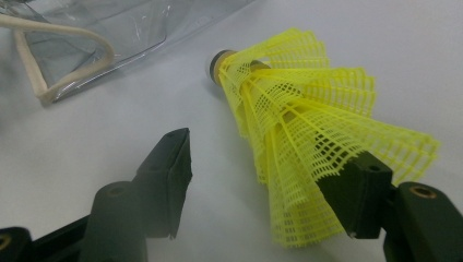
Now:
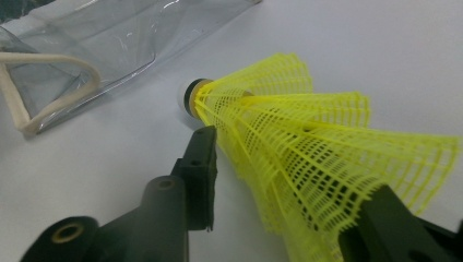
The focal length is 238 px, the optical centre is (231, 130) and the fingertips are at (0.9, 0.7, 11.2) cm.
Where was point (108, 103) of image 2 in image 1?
[119, 78]
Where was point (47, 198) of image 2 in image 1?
[60, 157]
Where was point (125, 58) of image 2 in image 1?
[138, 38]
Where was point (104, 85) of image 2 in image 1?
[115, 62]
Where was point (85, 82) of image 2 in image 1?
[100, 58]
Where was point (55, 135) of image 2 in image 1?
[69, 104]
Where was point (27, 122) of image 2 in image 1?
[45, 91]
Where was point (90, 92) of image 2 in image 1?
[103, 67]
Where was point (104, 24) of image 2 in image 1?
[122, 6]
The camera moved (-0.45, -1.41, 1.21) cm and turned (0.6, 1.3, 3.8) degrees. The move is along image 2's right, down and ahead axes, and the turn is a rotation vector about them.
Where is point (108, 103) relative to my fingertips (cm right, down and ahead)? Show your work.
Same point in image 1: (119, 78)
Lens distortion: small
Without the rotation = (119, 78) rotated by (-0.6, -1.3, -3.8) degrees = (109, 88)
Shift in y = 88 - 103 = -15 px
Pixels from centre = 88 - 130 = -42 px
Depth = (focal length * move down - pixels from centre * move ahead) / shift = (238 * (-1.41) - (-42) * 1.21) / (-15) = (-335.58 - (-50.82)) / (-15) = -284.76 / (-15) = 19.0 cm
Right of the camera = (x - centre x) * depth / focal length = (108 - 231) * 19.0 / 238 = -9.8 cm
Down from the camera = (y - centre y) * depth / focal length = (103 - 130) * 19.0 / 238 = -2.2 cm
Offset = (right, down, depth) - fingertips = (-9.8, -2.2, 19.0) - (0.9, 0.7, 11.2) = (-10.7, -2.9, 7.8) cm
Between the fingers? no
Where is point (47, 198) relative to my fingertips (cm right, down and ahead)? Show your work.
Same point in image 1: (60, 157)
Lens distortion: small
Without the rotation = (60, 157) rotated by (-0.6, -1.3, -3.8) degrees = (54, 172)
Shift in y = 172 - 198 = -26 px
Pixels from centre = 172 - 130 = 42 px
Depth = (focal length * move down - pixels from centre * move ahead) / shift = (238 * (-1.41) - 42 * 1.21) / (-26) = (-335.58 - 50.82) / (-26) = -386.4 / (-26) = 14.9 cm
Right of the camera = (x - centre x) * depth / focal length = (47 - 231) * 14.9 / 238 = -11.5 cm
Down from the camera = (y - centre y) * depth / focal length = (198 - 130) * 14.9 / 238 = 4.3 cm
Offset = (right, down, depth) - fingertips = (-11.5, 4.3, 14.9) - (0.9, 0.7, 11.2) = (-12.4, 3.6, 3.7) cm
Between the fingers? no
